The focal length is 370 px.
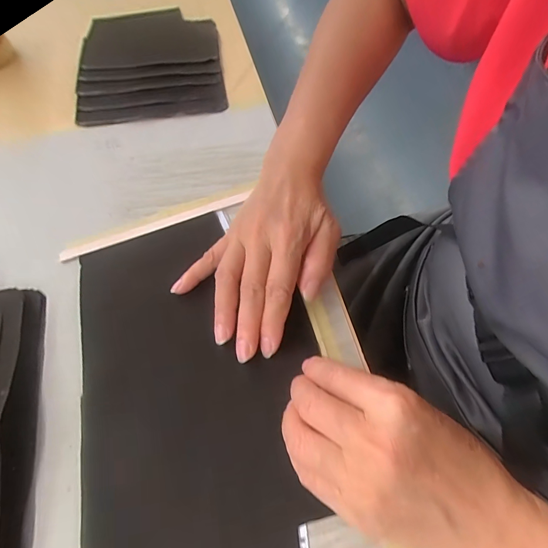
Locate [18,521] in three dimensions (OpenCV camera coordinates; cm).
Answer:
(-15.6, 15.1, 22.8)

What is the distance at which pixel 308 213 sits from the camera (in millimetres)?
284

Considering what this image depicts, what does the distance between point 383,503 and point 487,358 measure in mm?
149

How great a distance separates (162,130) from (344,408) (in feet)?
1.130

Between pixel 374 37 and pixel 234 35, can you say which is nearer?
pixel 374 37

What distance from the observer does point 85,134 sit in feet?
1.309

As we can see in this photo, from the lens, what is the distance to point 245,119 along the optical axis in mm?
410

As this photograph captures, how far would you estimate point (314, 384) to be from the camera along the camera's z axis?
0.229 meters

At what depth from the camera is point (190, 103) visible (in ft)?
1.386

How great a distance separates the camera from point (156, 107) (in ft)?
1.388

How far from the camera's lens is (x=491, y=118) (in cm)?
26.0

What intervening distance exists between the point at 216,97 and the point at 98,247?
226mm

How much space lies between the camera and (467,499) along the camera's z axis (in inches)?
7.17

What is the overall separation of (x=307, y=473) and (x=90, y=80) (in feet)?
1.556

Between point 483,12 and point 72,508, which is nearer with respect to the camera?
point 72,508

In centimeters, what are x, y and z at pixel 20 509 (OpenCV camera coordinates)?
(-15.6, 14.6, 23.0)

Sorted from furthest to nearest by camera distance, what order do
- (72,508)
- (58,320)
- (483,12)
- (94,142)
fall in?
(94,142) > (58,320) > (483,12) > (72,508)

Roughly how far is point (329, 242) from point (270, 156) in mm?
96

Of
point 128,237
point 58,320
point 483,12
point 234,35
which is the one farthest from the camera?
point 234,35

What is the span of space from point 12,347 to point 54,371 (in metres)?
0.033

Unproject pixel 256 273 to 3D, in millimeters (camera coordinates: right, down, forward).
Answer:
(-13, 0, 271)

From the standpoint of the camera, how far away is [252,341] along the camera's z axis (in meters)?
0.268
